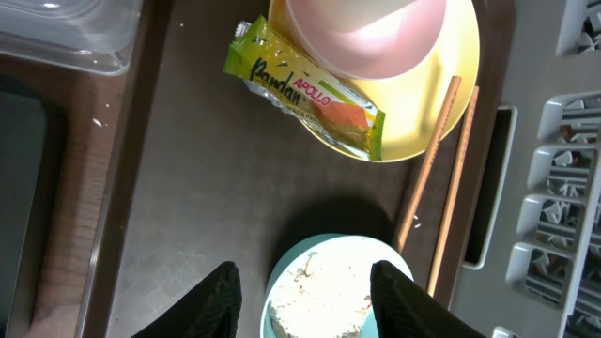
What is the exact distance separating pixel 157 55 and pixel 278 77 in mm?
86

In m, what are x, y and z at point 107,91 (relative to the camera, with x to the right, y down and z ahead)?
(-0.132, -0.052, 0.203)

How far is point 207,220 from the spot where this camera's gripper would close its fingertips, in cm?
15.0

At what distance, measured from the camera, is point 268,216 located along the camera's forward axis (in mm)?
241

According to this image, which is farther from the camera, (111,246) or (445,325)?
(111,246)

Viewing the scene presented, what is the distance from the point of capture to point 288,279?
236 millimetres

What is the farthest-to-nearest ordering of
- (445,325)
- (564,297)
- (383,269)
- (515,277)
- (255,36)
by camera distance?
(515,277) > (564,297) > (255,36) > (383,269) > (445,325)

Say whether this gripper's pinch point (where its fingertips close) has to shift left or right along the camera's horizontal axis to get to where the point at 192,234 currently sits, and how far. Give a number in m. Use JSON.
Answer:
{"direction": "left", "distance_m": 0.081}

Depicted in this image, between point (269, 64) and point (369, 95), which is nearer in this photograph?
point (269, 64)

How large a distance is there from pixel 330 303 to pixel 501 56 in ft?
0.894

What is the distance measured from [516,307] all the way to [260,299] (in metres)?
0.202

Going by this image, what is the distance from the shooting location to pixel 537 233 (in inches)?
9.46

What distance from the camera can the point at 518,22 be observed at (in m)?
0.281

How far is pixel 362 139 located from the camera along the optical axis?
0.771 ft

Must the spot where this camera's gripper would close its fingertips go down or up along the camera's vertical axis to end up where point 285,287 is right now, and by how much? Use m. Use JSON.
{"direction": "down", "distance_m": 0.058}

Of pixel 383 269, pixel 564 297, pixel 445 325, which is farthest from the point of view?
pixel 564 297

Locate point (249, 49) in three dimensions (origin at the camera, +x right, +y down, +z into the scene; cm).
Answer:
(-3.4, -7.5, 18.9)

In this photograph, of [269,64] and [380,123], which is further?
[380,123]

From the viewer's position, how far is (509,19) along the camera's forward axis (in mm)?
281

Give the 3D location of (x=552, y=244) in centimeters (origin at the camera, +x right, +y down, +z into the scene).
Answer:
(18.8, 5.7, 22.8)

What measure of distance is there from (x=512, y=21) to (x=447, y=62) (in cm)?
8.1

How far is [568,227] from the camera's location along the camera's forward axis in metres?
0.219

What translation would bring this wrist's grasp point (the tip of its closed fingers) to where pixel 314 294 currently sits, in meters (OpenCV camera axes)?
(0.010, 0.067, 0.150)

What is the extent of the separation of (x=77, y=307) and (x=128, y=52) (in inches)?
7.03

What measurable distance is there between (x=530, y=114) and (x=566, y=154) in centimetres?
4.3

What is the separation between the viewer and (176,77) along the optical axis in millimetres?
214

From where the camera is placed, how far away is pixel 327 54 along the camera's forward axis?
195 mm
